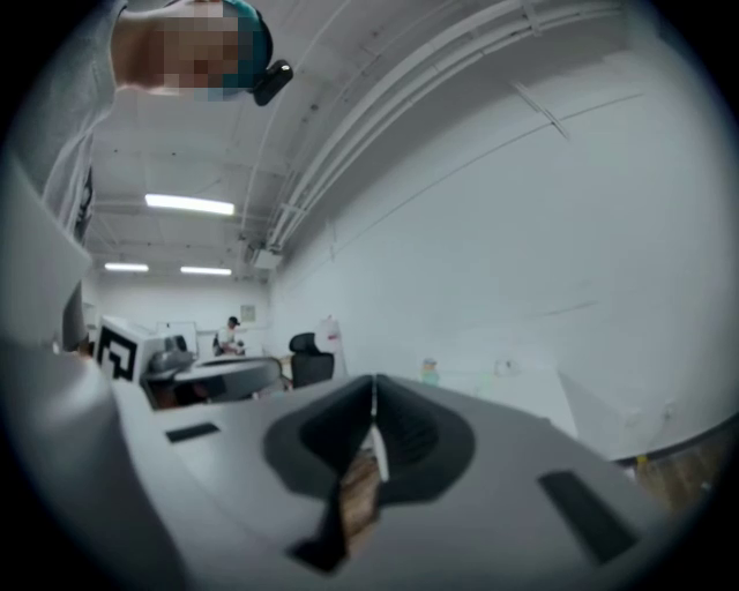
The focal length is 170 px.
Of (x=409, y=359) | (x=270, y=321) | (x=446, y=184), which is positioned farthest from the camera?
(x=270, y=321)

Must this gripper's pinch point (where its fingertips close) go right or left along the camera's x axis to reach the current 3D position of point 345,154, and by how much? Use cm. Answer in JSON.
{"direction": "left", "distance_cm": 22.1}

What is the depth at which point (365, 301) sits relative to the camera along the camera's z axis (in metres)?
1.683

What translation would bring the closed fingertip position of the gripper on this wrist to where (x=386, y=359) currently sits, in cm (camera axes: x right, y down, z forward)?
(13.1, 56.1, 137.5)

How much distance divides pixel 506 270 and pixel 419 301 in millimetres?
606

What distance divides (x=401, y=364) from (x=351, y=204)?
171.5 centimetres

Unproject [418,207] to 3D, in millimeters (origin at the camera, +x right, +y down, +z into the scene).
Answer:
(350, -629, 1227)

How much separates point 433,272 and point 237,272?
206.67 inches

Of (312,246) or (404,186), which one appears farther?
(312,246)

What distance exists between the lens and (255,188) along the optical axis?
7.291 ft

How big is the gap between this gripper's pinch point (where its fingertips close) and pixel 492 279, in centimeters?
104.4

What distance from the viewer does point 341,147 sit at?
1.253m

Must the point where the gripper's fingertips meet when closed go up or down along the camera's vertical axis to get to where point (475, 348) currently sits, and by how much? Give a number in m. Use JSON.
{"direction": "down", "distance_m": 0.297}

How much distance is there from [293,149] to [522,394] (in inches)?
127.54

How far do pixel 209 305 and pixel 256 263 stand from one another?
244.8 cm

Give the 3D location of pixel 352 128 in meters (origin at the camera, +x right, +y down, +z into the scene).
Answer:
(-0.199, -1.654, 1.404)

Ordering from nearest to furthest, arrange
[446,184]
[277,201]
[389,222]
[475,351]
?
1. [475,351]
2. [446,184]
3. [389,222]
4. [277,201]

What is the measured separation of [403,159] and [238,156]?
2.140m

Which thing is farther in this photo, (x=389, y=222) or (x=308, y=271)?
(x=308, y=271)

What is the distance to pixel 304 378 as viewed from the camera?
1319 millimetres

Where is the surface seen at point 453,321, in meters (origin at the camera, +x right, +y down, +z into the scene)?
(0.520, 0.201, 1.056)

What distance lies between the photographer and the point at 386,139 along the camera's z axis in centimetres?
144.5

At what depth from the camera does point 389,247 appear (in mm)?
1452

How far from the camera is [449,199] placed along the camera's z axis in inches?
41.16

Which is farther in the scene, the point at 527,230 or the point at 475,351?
the point at 475,351

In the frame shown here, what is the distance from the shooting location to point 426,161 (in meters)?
1.147

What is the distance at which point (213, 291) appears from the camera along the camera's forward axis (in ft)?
13.157
